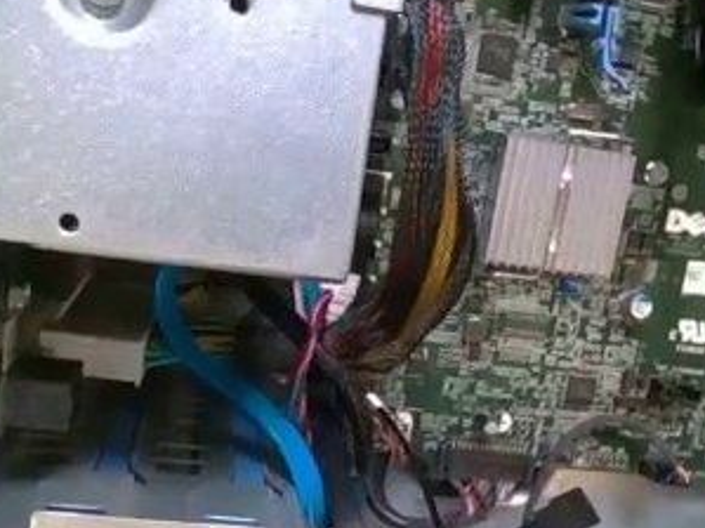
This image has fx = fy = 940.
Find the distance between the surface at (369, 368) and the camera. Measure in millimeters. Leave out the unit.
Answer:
250
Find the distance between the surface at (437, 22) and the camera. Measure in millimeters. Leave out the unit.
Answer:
223
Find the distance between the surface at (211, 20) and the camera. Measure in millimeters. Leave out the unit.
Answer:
147
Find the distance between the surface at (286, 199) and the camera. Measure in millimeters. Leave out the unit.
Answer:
153
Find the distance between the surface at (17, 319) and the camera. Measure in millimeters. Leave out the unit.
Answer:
184
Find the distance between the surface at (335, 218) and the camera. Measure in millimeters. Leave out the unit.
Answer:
155
